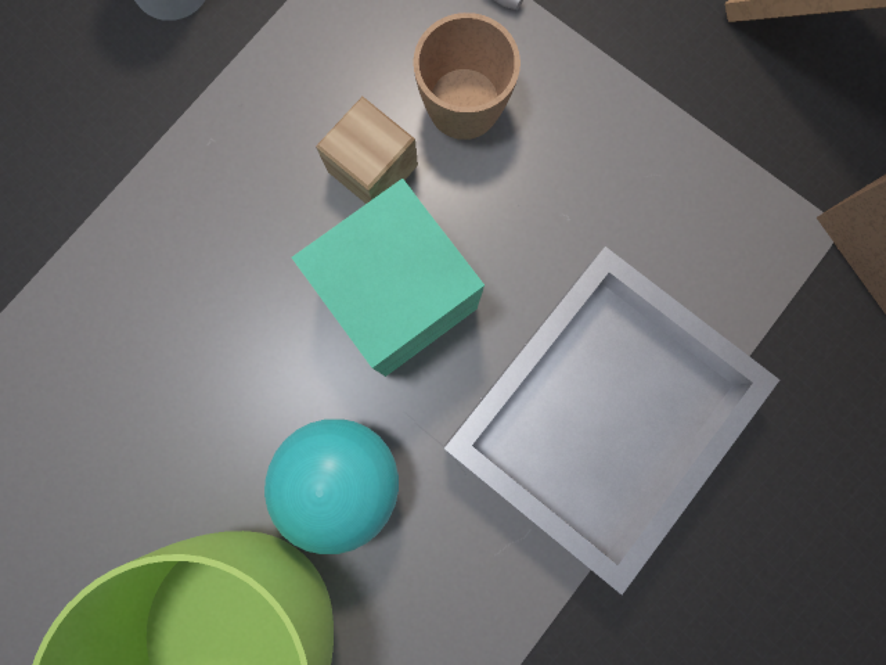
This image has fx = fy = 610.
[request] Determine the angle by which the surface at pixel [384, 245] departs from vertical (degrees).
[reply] Roughly 90°
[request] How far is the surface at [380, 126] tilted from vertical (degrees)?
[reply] Roughly 90°
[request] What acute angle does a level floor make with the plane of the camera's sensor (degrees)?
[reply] Roughly 8°
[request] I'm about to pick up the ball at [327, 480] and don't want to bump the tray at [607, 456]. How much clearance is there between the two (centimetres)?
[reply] Roughly 2 cm
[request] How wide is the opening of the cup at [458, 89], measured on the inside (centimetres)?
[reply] Roughly 4 cm
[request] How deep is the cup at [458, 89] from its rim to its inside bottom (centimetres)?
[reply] Roughly 3 cm
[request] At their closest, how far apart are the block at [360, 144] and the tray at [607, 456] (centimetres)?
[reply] Roughly 10 cm
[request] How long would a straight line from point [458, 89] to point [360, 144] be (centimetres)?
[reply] Roughly 7 cm
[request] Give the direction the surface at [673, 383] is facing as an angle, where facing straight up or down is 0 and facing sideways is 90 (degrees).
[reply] Roughly 0°
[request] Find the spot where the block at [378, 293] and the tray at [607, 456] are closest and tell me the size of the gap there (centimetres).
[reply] Roughly 3 cm
